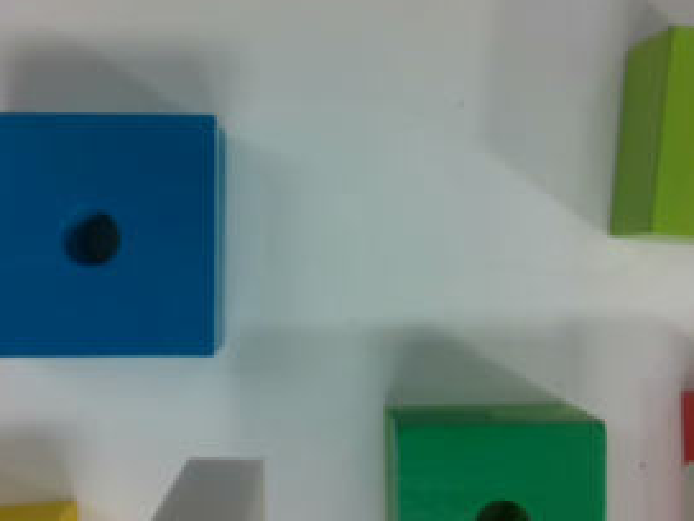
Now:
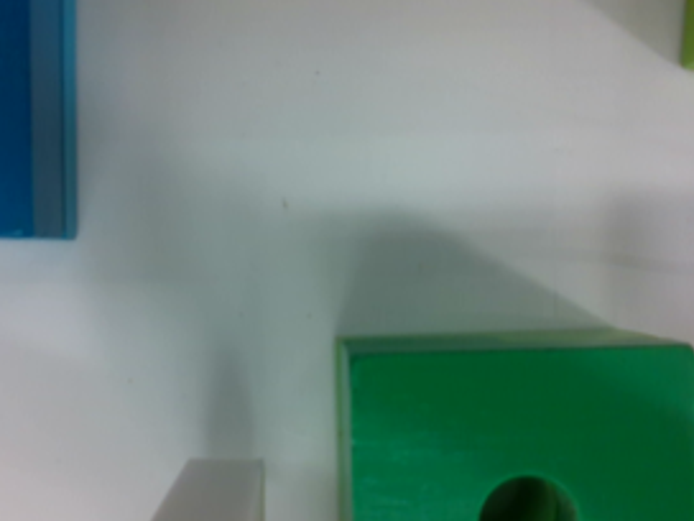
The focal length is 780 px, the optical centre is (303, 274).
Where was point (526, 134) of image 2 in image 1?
[508, 277]
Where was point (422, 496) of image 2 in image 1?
[440, 511]
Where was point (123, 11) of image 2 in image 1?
[254, 202]
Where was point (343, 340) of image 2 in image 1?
[391, 412]
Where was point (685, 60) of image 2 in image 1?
[613, 230]
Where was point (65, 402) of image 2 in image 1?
[213, 445]
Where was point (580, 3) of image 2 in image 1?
[543, 195]
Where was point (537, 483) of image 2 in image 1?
[511, 503]
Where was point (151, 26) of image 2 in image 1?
[271, 211]
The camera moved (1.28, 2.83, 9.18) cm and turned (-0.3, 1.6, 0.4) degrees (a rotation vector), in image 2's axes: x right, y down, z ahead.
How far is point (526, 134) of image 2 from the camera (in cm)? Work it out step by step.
Match in image 1: (508, 277)
Lens distortion: small
Corrected for the turn = (508, 277) rotated by (0.3, -1.6, -0.4) degrees = (485, 272)
Disparity in y = 272 - 134 = 138 px
Pixels from centre = 272 - 274 = -2 px
Depth = (focal length * move down - pixels from centre * move ahead) / disparity = (780 * 2.83 - (-2) * 9.18) / 138 = (2207.4 - (-18.36)) / 138 = 2225.76 / 138 = 16.1 cm
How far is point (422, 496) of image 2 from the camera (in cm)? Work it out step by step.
Match in image 1: (440, 511)
Lens distortion: small
Corrected for the turn = (440, 511) rotated by (0.3, -1.6, -0.4) degrees = (419, 505)
Disparity in y = 505 - 496 = 9 px, too small to triangulate
Depth by eye ~ 13.2 cm
